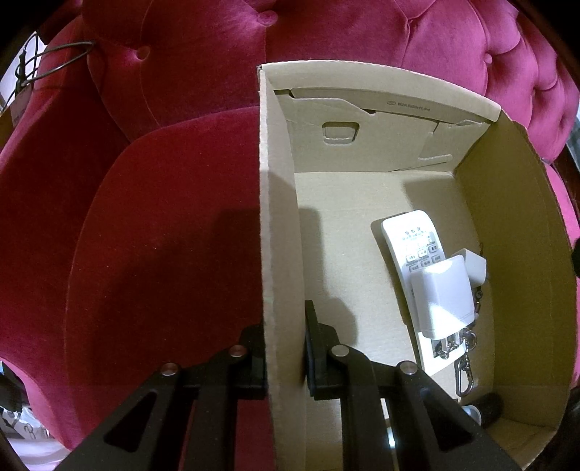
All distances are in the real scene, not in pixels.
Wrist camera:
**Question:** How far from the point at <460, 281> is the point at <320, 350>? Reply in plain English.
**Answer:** distance from the point at <320, 350> to the point at <460, 281> is roughly 11.4 cm

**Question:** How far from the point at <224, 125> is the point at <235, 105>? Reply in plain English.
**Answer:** distance from the point at <235, 105> to the point at <224, 125> is roughly 4.6 cm

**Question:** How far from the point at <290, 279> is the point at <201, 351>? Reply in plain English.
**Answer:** distance from the point at <201, 351> to the point at <290, 279> is roughly 12.5 cm

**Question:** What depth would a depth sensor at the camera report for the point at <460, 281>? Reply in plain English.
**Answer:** The distance from the camera to the point at <460, 281> is 11.8 cm.

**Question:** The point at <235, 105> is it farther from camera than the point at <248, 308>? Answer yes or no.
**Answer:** yes

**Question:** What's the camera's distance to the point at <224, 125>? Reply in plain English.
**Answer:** From the viewpoint of this photo, the point at <224, 125> is 25.9 cm away.

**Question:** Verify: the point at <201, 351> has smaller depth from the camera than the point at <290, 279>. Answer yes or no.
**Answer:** no

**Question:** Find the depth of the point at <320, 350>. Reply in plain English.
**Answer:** The distance from the camera to the point at <320, 350> is 8.1 cm.

